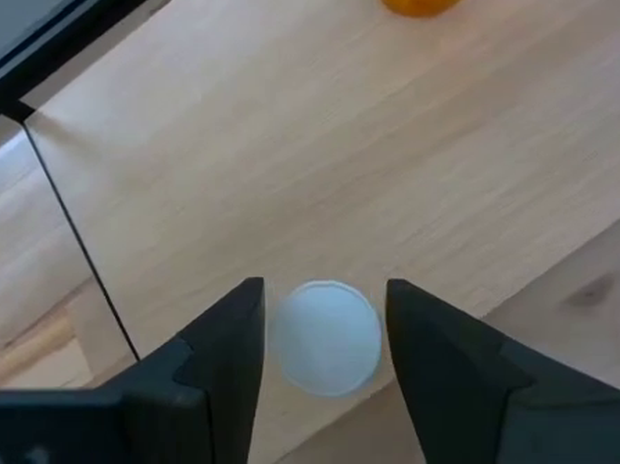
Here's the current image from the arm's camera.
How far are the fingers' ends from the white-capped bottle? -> 11mm
